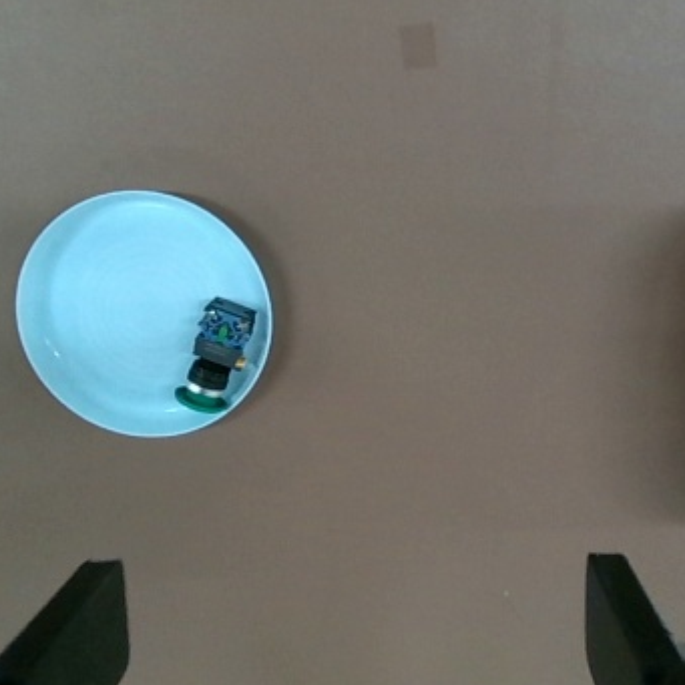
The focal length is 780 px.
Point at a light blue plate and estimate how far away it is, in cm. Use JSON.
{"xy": [119, 276], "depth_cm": 57.3}
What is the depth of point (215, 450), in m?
0.60
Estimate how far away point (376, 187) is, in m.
0.56
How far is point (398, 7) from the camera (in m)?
0.54
